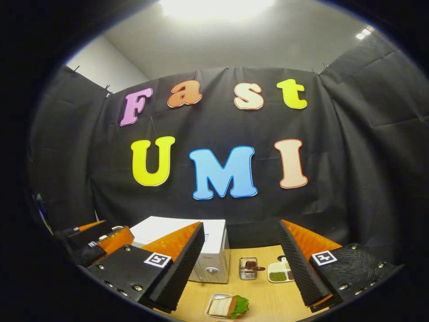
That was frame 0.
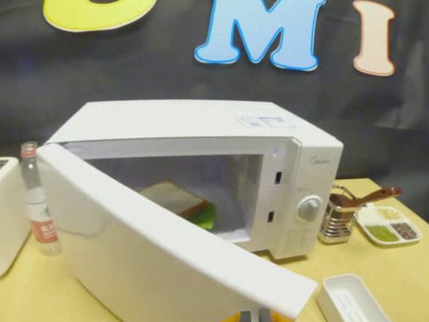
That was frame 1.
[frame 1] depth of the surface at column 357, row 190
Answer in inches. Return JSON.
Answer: {"result_in": 31.3}
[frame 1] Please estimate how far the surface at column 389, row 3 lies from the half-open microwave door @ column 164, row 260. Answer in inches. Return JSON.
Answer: {"result_in": 41.9}
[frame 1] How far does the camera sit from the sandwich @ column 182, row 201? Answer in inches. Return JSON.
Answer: {"result_in": 22.0}
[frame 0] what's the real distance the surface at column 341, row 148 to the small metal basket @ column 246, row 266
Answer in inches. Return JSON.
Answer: {"result_in": 34.3}
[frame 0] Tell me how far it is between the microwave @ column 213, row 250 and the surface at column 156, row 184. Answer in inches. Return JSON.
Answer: {"result_in": 20.4}
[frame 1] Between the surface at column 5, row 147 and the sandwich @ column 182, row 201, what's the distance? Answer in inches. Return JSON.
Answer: {"result_in": 20.6}
